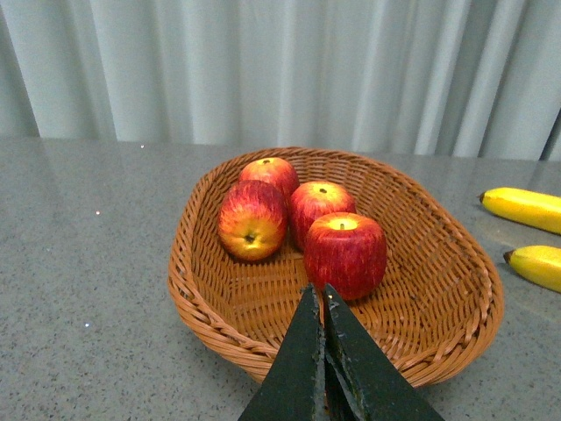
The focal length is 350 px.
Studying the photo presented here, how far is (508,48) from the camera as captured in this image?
573mm

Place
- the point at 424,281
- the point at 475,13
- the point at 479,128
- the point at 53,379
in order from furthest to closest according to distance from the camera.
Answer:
the point at 479,128 > the point at 475,13 > the point at 424,281 > the point at 53,379

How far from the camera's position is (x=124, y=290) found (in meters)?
0.31

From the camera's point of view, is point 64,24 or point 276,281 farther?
point 64,24

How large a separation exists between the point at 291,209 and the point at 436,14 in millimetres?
458

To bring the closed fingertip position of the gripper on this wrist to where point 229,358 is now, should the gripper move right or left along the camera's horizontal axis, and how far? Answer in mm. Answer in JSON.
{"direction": "left", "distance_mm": 35}

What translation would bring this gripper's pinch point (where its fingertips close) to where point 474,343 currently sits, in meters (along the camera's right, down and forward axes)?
(0.097, 0.048, 0.087)

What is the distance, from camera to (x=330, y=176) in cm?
45.2

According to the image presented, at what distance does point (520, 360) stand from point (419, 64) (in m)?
0.51

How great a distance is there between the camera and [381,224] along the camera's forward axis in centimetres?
39.2

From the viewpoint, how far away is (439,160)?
0.65m

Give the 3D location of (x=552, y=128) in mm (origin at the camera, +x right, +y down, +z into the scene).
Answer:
(502, -161, 639)

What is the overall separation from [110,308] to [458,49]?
62.9 cm

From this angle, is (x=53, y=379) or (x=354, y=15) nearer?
(x=53, y=379)

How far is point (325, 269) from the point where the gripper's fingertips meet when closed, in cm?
17.1

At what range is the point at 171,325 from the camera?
272mm

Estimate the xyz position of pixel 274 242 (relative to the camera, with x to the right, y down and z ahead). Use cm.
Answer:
(-0.5, 2.4, 32.0)

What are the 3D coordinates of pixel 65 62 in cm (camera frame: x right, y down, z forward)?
(-38.5, -27.4, 62.1)

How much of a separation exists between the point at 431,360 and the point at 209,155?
1.739 feet

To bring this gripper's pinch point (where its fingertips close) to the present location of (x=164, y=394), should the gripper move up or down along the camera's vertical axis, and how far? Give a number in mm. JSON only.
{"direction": "down", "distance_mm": 93}

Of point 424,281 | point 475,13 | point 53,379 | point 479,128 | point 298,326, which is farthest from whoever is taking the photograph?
point 479,128

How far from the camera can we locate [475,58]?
0.60 metres

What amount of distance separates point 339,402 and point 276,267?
26.2 centimetres

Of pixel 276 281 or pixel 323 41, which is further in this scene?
pixel 323 41

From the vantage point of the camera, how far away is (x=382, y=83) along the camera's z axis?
2.010 feet

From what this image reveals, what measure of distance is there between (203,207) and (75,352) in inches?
6.10

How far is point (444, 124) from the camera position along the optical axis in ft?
2.14
